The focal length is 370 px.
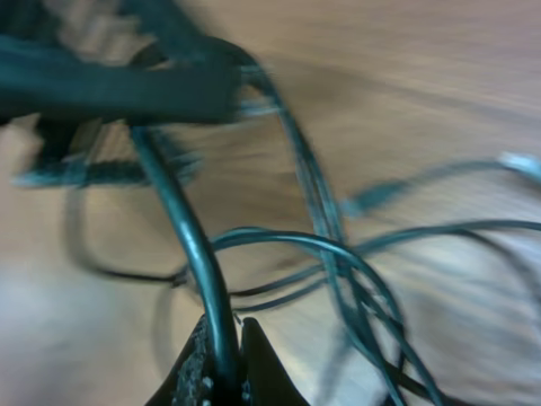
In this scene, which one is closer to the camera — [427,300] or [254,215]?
[427,300]

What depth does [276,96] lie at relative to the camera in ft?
1.10

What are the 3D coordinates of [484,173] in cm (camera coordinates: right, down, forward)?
(13.1, -1.8, 23.6)

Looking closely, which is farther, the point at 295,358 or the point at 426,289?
the point at 295,358

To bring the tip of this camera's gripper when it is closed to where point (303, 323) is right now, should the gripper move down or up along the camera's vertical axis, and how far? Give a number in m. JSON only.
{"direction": "down", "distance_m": 0.050}

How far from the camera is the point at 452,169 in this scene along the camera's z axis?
0.806 ft

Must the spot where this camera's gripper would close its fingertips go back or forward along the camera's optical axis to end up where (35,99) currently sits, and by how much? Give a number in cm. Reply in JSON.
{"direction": "back", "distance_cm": 3.3}

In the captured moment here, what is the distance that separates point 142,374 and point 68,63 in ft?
1.04

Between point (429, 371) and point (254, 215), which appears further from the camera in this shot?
point (254, 215)

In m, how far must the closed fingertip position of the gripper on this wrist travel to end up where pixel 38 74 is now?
0.07

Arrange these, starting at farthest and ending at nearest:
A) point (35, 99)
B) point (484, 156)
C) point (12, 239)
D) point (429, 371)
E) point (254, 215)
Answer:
1. point (12, 239)
2. point (254, 215)
3. point (484, 156)
4. point (429, 371)
5. point (35, 99)

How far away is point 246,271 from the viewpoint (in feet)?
0.97

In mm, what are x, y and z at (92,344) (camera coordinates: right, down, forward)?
(-180, 143, 355)

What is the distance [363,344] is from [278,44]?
0.27 metres

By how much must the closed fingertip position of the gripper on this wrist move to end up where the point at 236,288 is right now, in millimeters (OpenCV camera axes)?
(-20, 34, 201)

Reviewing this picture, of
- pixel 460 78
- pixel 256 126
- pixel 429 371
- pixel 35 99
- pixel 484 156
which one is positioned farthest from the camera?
pixel 256 126

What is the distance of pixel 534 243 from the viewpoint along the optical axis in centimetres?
21.4

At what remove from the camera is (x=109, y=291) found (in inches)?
14.37

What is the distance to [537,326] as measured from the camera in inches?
8.01

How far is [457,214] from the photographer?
0.776ft

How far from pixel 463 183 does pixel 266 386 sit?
0.725ft

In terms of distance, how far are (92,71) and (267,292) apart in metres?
0.24

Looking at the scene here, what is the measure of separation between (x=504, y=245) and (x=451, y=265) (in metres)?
0.03

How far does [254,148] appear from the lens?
1.081ft

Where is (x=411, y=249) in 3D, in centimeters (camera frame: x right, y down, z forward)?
(9.0, 3.0, 24.2)

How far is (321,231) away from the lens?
0.902 ft

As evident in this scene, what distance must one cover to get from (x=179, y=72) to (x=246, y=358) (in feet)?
0.19
